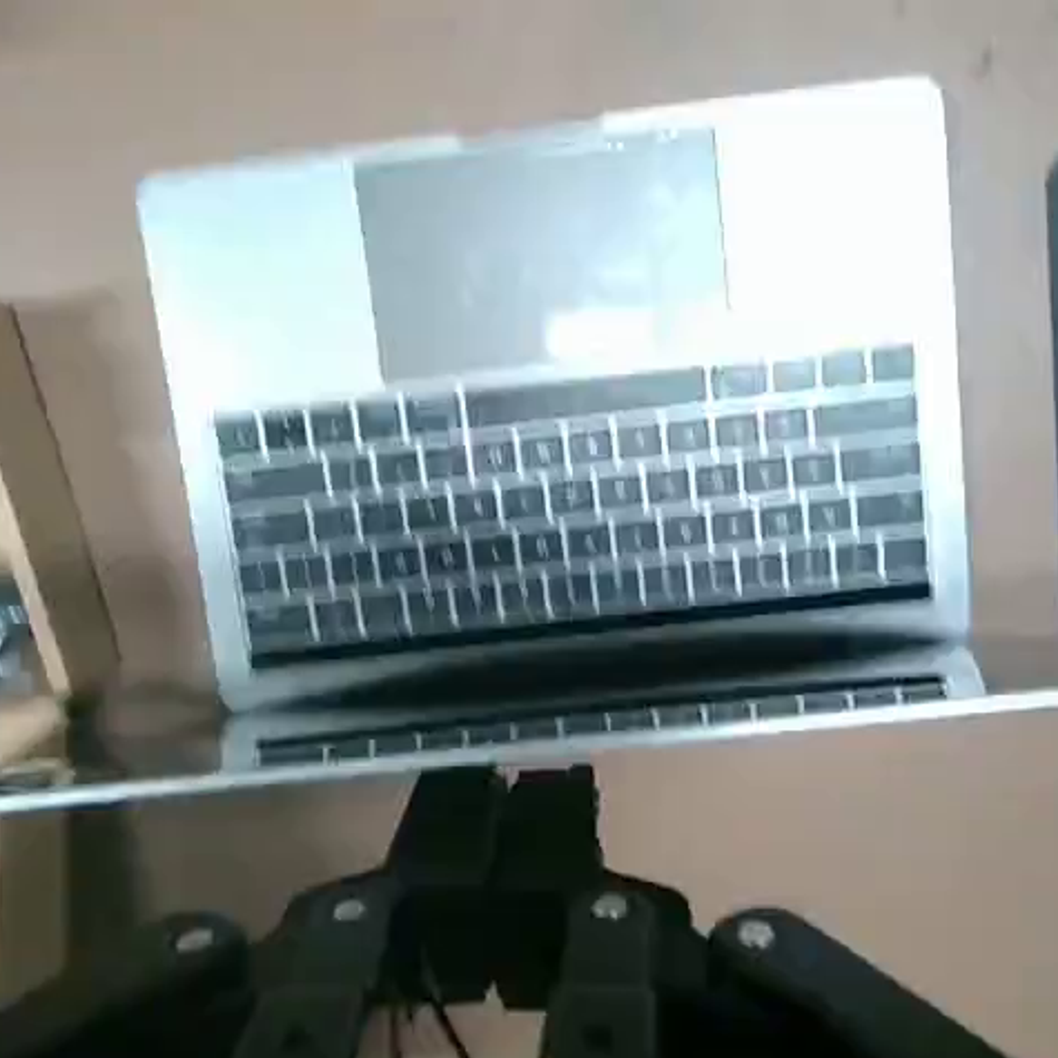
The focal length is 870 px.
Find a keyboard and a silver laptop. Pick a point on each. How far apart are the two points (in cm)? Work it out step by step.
Keyboard: at (473, 511), depth ≈ 34.1 cm
Silver laptop: at (566, 395), depth ≈ 33.4 cm
Difference across the image ≈ 5.8 cm
Depth difference = 34.1 - 33.4 = 0.7 cm
Straight-line distance = √(difference across the image² + depth difference²) = √(5.8² + 0.7²) = 5.8 cm
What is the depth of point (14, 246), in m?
0.336
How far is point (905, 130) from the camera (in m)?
0.318
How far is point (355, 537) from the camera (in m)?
0.344
